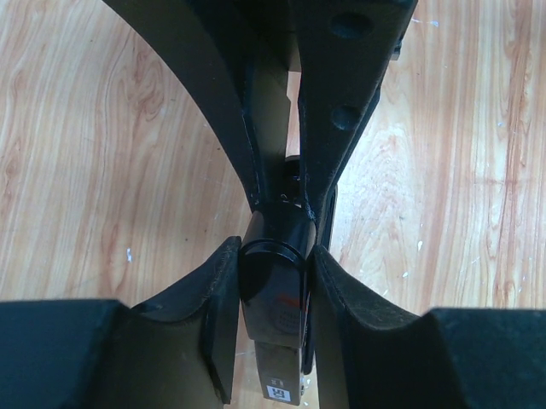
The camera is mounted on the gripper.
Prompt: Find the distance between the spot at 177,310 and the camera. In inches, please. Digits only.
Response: 2.8

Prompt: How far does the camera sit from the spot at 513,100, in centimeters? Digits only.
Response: 28.4

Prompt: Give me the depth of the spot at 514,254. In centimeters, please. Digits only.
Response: 27.1

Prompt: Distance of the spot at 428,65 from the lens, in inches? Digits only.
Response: 10.9

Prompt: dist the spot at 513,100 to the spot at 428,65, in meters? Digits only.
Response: 0.081

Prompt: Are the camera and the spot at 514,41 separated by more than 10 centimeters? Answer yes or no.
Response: Yes.

